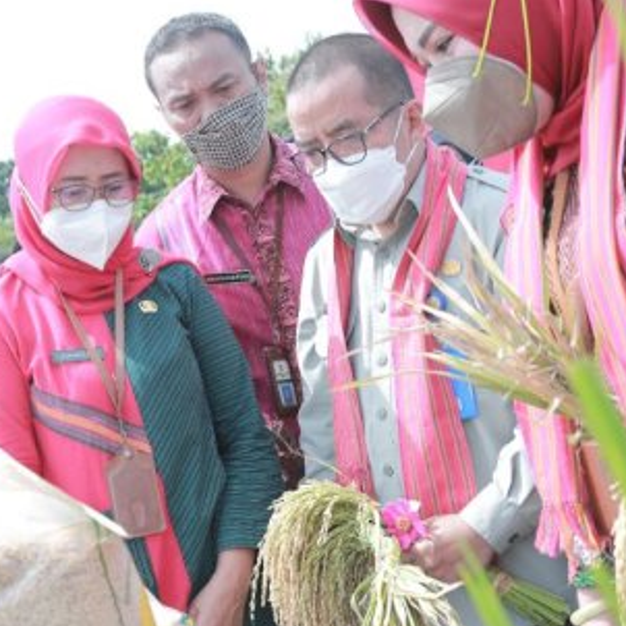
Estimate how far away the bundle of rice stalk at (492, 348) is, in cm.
144.0
